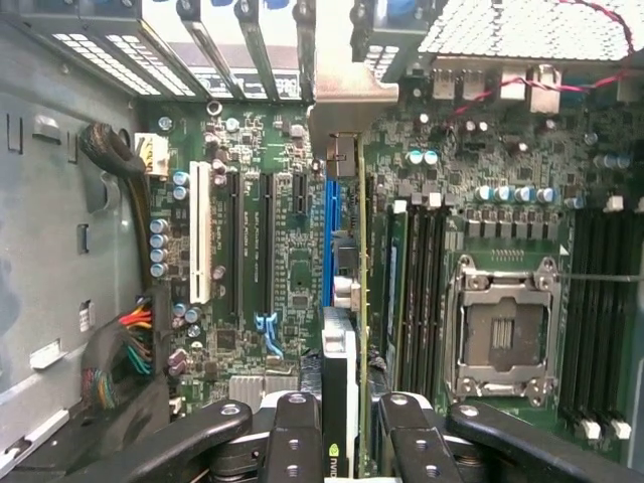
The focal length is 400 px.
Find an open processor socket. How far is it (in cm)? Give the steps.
Pixel: (500, 326)
Endpoints: (499, 396), (505, 272)
Span in the image = sqrt((505 - 499)^2 + (396 - 272)^2) = 124 px
Actual span: about 8.4 cm
Distance = focal length * actual span / span in the image = 400 * 8.4 / 124 = 27.1 cm
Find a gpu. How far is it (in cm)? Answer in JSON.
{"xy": [343, 392], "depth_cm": 12.6}
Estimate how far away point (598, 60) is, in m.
0.213
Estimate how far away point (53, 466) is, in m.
0.146
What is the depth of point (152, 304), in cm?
23.3
